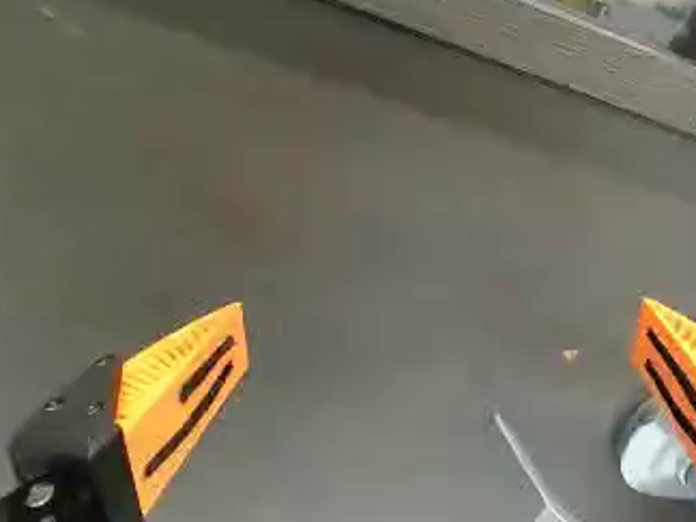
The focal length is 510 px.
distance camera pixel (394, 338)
Approx. 22.8 cm

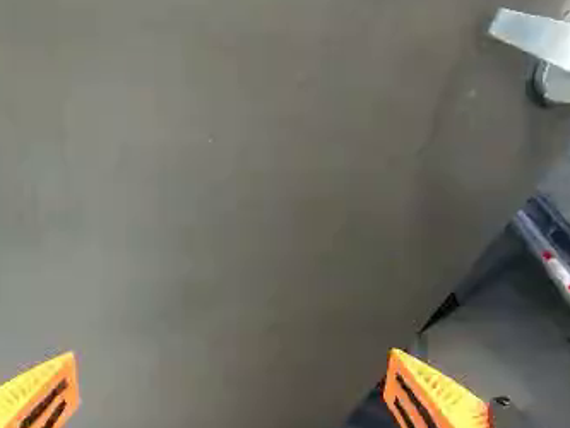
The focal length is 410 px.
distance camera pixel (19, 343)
Approx. 27.1 cm

